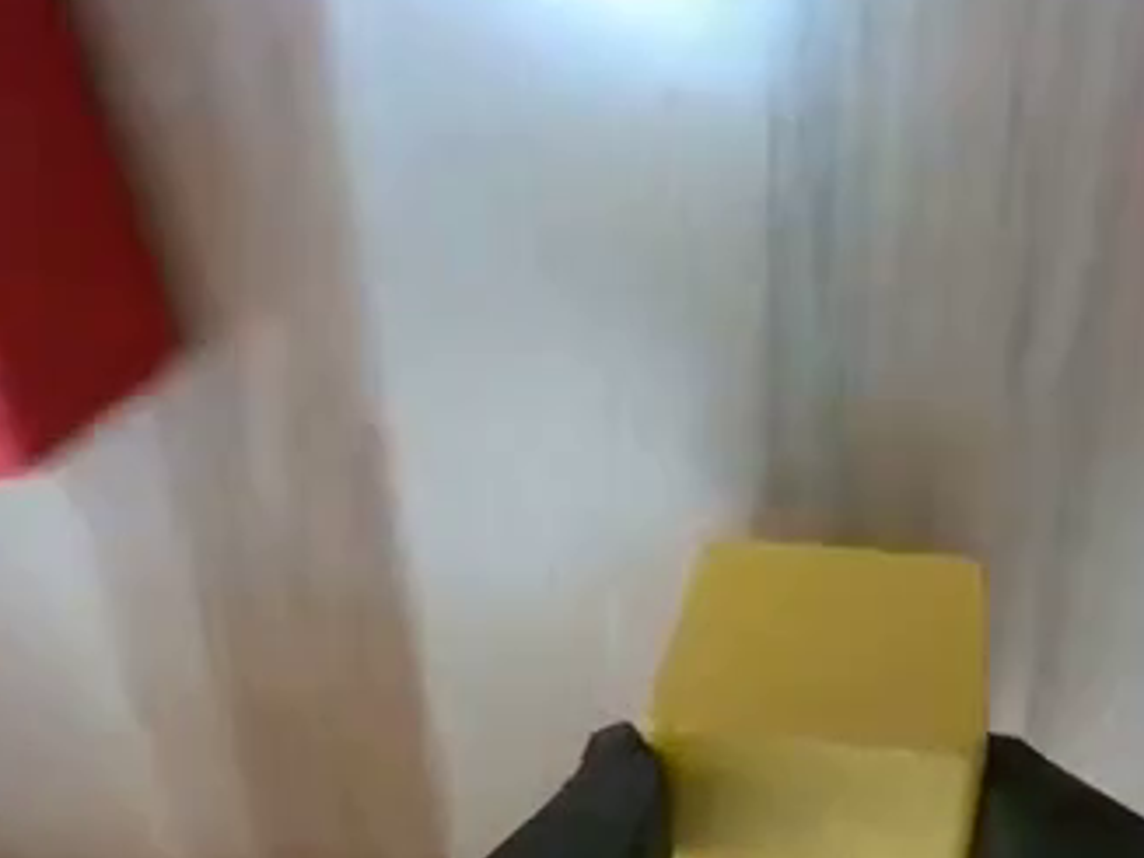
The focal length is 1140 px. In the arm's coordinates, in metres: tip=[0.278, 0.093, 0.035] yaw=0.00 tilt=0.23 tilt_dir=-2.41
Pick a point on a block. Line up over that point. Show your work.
Block: pixel (816, 723)
Spot straight below the gripper: (824, 786)
Error right in the image: about -0.001 m
Error up in the image: about 0.012 m
Image right, in the arm's axes = (cos(yaw), sin(yaw)) = (cos(0.00), sin(0.00)) = (1.000, 0.000)
Image up, in the arm's axes = (-sin(yaw), cos(yaw)) = (0.000, 1.000)
Move = error right * image right + error up * image up = -0.001 * (1.000, 0.000) + 0.012 * (0.000, 1.000) = (-0.001, 0.012) m
Target = tip + move = (0.278, 0.093) + (-0.001, 0.012) = (0.277, 0.105) m
Length of the move = sqrt((-0.001)^2 + 0.012^2) = 0.012 m
Lined up before moving (within 0.02 m)? 0.012 < 0.02, so yes
